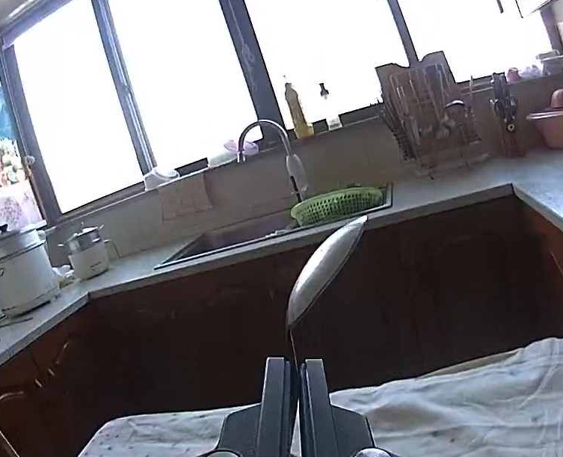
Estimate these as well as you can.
The extra depth of the point at (77, 78) over the cloth-covered table seen at (540, 434) is 1.80 meters.
Measured from the camera, the farther of the point at (120, 409) and the point at (243, 422) is the point at (120, 409).
Relative to the camera, the point at (440, 362) sits at a depth of 1.29 meters.
Measured from the camera, the point at (124, 4) is 2.03 meters away.
The camera is separated from the point at (131, 112) by 2.13 meters.
The direct distance between the cloth-covered table seen at (540, 434) and the point at (124, 4) works out to 2.37 meters.
The vector from the point at (77, 78) to the point at (131, 112) has a length of 0.40 meters.
The real-world distance between the point at (232, 277) and the point at (120, 409) is approximately 0.68 meters.
